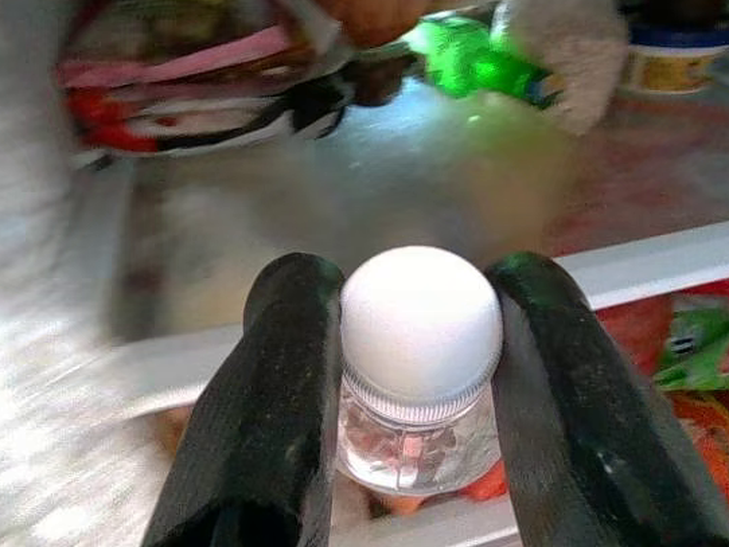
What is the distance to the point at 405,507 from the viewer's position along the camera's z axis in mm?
363

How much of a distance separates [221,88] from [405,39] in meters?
0.174

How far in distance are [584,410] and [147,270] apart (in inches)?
11.15

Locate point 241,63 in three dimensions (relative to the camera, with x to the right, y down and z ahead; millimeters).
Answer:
(-85, -144, 369)

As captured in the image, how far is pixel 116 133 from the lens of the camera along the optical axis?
35.7 centimetres

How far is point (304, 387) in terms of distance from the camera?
0.208ft

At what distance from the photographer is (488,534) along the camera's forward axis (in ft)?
1.217

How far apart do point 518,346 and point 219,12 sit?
0.373 meters

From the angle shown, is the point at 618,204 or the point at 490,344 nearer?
the point at 490,344

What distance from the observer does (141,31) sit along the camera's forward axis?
0.356m

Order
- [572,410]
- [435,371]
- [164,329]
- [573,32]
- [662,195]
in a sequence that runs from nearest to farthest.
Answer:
[572,410] < [435,371] < [164,329] < [662,195] < [573,32]

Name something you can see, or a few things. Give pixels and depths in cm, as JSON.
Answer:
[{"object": "white cap", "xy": [420, 324], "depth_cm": 8.8}]

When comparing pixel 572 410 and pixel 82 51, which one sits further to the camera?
pixel 82 51

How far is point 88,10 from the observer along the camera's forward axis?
14.12 inches

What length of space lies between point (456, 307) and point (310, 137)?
331mm

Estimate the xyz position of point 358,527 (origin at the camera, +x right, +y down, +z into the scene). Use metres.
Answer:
(-0.004, 0.169, 0.365)

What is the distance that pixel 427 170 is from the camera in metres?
0.395

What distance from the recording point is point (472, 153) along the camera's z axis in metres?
0.406
